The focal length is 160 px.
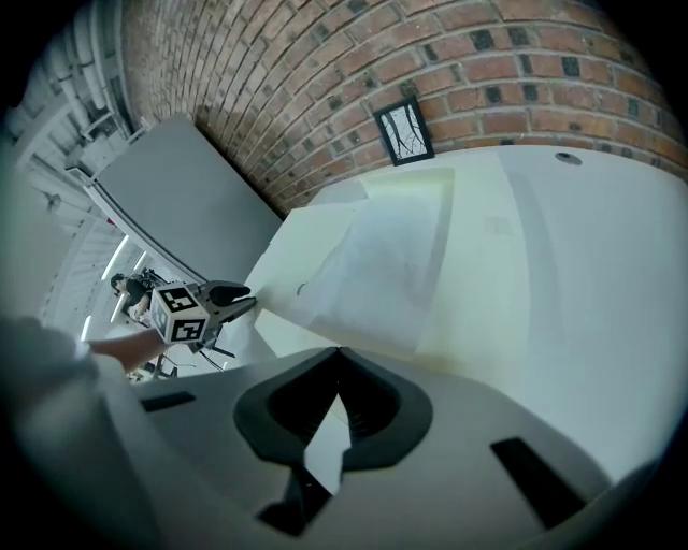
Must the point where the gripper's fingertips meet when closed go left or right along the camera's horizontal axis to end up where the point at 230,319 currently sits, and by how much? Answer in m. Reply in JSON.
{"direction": "left", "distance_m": 0.222}

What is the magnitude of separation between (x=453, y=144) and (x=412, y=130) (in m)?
0.108

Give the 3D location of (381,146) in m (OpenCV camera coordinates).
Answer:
(0.109, -0.351, 0.390)

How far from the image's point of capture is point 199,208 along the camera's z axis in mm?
560

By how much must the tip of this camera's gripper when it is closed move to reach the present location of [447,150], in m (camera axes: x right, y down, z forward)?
(0.272, -0.355, 0.207)

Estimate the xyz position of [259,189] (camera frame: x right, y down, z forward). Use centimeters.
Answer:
(-48.2, -47.0, 83.1)

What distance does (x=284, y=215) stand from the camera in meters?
0.936

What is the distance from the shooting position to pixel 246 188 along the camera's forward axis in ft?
2.329

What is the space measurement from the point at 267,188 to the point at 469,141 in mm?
898

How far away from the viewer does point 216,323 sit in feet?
0.821

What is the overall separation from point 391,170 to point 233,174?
74.5 cm

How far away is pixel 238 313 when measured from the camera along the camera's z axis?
0.297 m

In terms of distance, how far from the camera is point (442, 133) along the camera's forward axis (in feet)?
0.939

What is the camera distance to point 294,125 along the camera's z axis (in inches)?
16.72

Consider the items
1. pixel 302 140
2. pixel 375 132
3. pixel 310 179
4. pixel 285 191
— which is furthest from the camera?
pixel 285 191

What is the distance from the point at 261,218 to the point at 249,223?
0.235 feet

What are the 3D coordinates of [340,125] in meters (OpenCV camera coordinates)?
(-0.007, -0.422, 0.380)

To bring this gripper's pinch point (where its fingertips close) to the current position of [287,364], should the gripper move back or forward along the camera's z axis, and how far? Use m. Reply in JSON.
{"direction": "back", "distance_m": 0.028}

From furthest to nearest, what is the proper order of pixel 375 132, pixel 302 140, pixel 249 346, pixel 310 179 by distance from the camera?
pixel 310 179, pixel 302 140, pixel 375 132, pixel 249 346

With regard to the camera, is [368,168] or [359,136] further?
[368,168]

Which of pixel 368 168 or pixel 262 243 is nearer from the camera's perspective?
pixel 368 168

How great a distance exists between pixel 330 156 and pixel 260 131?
1.052 ft

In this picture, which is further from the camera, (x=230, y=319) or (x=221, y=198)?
(x=221, y=198)

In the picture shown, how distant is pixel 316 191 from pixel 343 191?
23.8 cm

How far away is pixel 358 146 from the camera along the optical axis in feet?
1.378

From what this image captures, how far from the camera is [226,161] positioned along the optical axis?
609mm

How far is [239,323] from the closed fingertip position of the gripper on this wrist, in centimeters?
34.1
